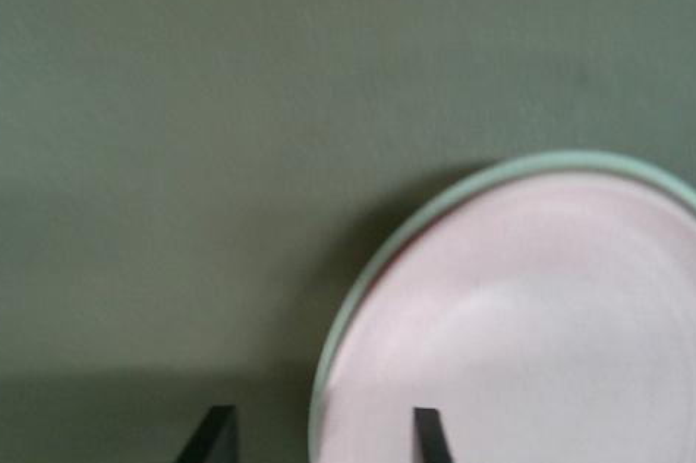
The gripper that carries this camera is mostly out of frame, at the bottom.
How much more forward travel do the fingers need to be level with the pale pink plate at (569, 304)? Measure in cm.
Roughly 5.4 cm ahead of the tips.

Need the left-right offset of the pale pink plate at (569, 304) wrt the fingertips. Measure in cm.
Estimate: 9.0 cm to the right.

